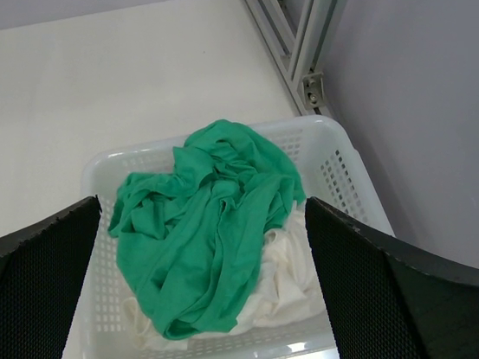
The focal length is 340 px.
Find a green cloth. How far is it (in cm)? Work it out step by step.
Position in the image: (189, 225)
Endpoints: (145, 313), (248, 127)
Size in the image = sqrt((248 - 145)^2 + (313 - 127)^2) = 213 px
Physical size ≈ 24.8 cm
Depth = focal length * physical size / size in the image = 340 * 24.8 / 213 = 39.6 cm
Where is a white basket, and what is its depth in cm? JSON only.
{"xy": [316, 143], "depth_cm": 46.9}
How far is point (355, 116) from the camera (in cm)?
51.5
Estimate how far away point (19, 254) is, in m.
0.085
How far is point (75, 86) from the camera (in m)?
0.637
